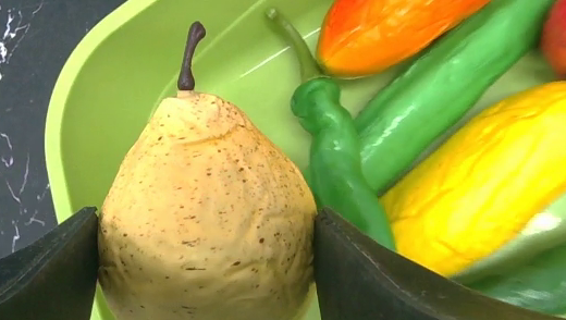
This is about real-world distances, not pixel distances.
Q1. how far away is the spot at (430, 200) from the spot at (540, 180)
Tell me briefly.
A1. Estimated: 4.2cm.

Q2. how far away is the spot at (322, 114) from the spot at (272, 75)
Tell me briefly.
A2. Estimated: 5.8cm.

Q3. how far away is the spot at (231, 251) from the spot at (385, 151)
Tell me briefly.
A3. Estimated: 13.1cm.

Q4. Depth to the spot at (272, 75), please. Tell me briefly.
A4. 26.6cm or so.

Q5. So how far away from us is the spot at (231, 251) in this picture? Tell me briefly.
A5. Depth: 11.7cm.

Q6. Looking at this photo, what's the depth of the spot at (322, 114)? Tell me briefly.
A6. Maybe 22.0cm.

Q7. Are the camera and the spot at (540, 180) more than 10cm apart?
A7. yes

